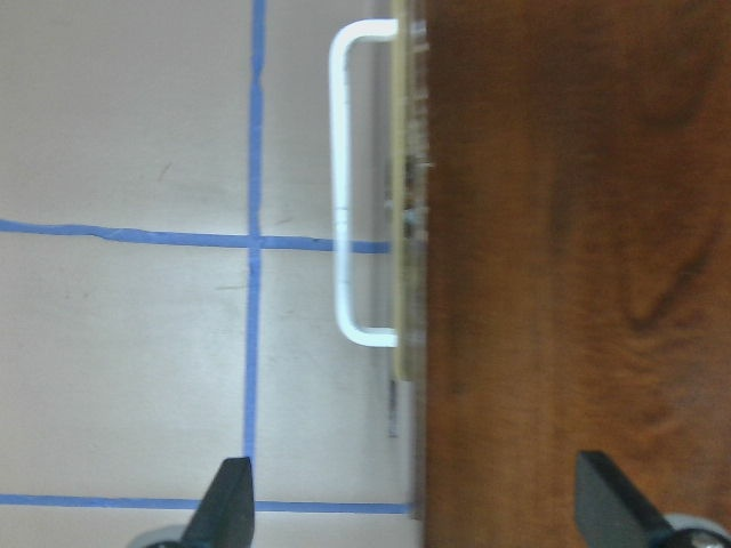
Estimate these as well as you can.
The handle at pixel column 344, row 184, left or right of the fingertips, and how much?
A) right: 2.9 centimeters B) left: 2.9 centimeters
B)
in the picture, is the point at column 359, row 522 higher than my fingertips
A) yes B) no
B)
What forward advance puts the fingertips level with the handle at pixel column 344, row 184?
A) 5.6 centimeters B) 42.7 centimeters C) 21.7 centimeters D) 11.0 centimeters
C)
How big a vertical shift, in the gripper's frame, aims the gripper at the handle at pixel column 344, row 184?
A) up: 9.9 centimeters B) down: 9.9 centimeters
A)
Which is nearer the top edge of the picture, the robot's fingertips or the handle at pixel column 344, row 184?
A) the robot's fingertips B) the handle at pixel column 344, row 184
B)
